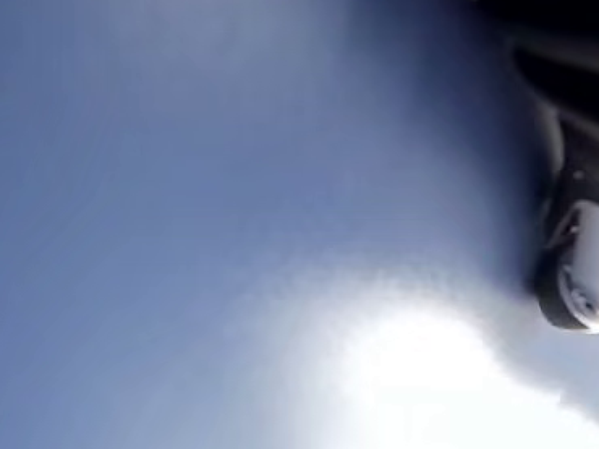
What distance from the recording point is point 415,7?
0.075 meters

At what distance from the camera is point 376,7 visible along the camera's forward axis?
73mm

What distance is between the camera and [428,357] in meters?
0.094

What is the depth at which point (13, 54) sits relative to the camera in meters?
0.063

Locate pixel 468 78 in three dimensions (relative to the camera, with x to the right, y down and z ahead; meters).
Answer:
(0.029, -0.025, 0.081)

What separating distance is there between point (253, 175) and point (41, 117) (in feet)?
0.093

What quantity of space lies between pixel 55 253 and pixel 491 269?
0.074 m

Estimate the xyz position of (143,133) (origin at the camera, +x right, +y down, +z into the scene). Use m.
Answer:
(-0.021, -0.013, 0.069)

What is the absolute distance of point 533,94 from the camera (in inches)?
3.16

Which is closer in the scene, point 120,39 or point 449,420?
point 120,39

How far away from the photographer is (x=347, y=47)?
0.241 ft

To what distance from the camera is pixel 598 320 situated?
3.46 inches

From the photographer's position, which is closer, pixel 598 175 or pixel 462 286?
pixel 598 175

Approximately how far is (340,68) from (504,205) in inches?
1.65

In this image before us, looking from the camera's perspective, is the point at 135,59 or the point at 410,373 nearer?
the point at 135,59

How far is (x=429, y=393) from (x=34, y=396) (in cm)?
6.7

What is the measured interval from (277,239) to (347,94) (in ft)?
0.083

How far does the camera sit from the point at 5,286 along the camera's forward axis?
6.9 cm

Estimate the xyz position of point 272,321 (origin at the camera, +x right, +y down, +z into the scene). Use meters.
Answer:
(-0.004, 0.015, 0.082)

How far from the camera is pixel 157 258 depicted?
0.074 meters

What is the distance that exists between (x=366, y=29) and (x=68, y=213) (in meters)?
0.050
